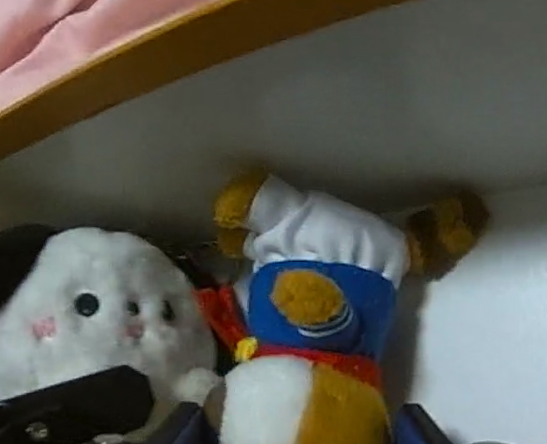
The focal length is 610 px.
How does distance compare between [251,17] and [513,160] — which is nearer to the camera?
[251,17]

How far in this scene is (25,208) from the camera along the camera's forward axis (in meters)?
0.214

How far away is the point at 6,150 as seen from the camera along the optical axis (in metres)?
0.181

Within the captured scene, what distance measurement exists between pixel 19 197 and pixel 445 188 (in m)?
0.144

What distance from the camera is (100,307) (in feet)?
0.603

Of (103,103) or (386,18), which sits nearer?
(386,18)

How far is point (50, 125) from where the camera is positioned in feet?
0.551

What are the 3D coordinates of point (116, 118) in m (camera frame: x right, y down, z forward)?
(-0.042, -0.028, 0.163)

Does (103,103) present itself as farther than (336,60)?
Yes

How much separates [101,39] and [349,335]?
26.2 cm

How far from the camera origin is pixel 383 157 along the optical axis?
0.173 m

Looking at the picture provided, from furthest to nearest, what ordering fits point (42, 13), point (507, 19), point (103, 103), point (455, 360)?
point (42, 13), point (455, 360), point (103, 103), point (507, 19)

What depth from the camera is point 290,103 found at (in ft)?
0.503

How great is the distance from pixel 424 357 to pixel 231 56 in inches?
4.38

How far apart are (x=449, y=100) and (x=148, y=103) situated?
0.075m

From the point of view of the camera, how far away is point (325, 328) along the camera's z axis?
161 millimetres

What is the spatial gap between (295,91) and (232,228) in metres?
0.054

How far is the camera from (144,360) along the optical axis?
0.598 feet

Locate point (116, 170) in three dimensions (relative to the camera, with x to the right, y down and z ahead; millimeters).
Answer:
(-48, -16, 188)

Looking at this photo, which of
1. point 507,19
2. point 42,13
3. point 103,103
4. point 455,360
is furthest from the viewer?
point 42,13

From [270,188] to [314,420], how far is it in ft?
0.245

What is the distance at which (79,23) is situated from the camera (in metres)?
0.355

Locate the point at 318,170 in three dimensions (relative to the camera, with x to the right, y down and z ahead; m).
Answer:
(0.013, -0.015, 0.183)
